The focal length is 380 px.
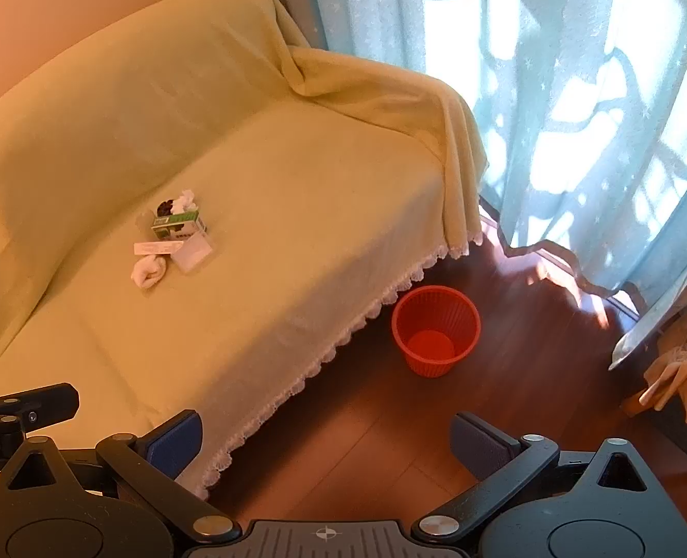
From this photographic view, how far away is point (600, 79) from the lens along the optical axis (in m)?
0.61

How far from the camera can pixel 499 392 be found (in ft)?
3.08

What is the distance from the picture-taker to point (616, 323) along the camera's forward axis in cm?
101.5

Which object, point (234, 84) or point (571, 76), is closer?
point (571, 76)

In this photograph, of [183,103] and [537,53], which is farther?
[183,103]

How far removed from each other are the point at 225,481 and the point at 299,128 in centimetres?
95.0

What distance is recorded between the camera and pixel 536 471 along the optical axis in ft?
0.22

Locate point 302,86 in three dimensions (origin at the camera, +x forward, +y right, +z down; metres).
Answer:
(1.059, -0.114, -0.580)

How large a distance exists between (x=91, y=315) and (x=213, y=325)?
31.5 cm

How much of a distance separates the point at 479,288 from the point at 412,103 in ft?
1.88

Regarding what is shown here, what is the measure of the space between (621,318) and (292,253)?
1.05 metres

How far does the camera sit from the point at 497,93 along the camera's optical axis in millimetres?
864

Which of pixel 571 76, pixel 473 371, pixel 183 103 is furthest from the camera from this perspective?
pixel 473 371

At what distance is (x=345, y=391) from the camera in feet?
3.19

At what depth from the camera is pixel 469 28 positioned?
0.76 metres

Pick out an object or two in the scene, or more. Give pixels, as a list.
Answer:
- red mesh bin [435,329]

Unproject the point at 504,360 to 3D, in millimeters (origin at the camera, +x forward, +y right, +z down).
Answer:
(989, 448, 215)

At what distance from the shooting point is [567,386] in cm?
92.6
